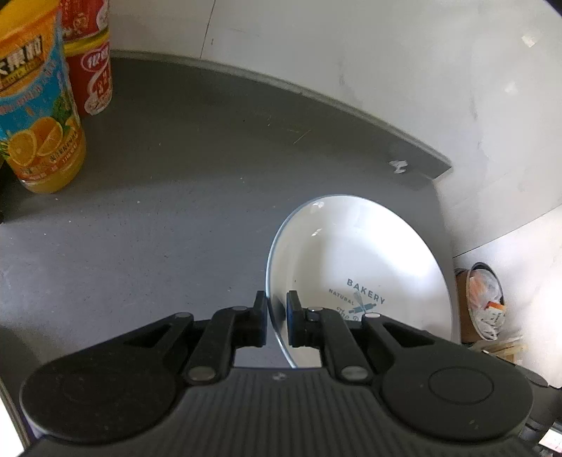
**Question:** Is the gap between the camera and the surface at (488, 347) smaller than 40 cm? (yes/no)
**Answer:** no

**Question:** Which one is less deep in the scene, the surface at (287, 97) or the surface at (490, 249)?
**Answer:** the surface at (287, 97)

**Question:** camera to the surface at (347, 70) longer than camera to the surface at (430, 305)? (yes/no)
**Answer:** yes

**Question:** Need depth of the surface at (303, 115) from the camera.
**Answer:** about 31.0 cm

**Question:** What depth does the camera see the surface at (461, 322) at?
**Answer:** about 53.8 cm

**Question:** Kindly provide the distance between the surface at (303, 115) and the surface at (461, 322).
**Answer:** about 64.3 cm

